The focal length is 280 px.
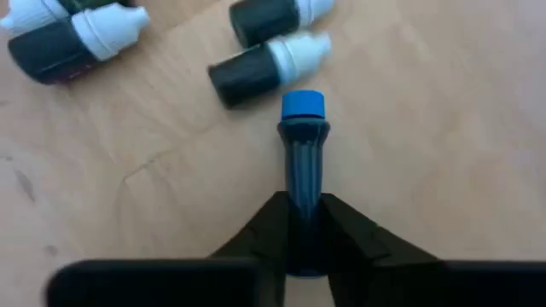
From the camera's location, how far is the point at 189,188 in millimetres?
108

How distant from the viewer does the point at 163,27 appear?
115 millimetres

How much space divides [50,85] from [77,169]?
36mm

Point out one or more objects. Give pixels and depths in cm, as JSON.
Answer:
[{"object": "blue cap", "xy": [303, 105], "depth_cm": 9.5}]

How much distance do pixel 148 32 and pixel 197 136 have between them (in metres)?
0.049

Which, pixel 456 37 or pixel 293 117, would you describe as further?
pixel 456 37

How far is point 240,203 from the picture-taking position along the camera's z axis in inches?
4.28

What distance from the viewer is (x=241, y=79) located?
0.102 m

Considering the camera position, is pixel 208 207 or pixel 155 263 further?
pixel 208 207

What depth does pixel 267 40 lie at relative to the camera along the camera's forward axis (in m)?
0.108

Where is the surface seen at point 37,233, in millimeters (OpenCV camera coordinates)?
(-88, 29, 102)

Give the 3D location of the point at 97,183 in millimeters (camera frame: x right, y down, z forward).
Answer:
(-68, 11, 106)

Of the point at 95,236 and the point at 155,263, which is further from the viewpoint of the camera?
the point at 95,236

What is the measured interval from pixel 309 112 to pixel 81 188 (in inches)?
3.58

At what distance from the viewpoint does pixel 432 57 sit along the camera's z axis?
123 millimetres

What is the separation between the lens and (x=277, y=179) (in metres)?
0.111

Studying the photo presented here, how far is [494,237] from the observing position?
0.375 feet

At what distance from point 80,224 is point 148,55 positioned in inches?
2.81
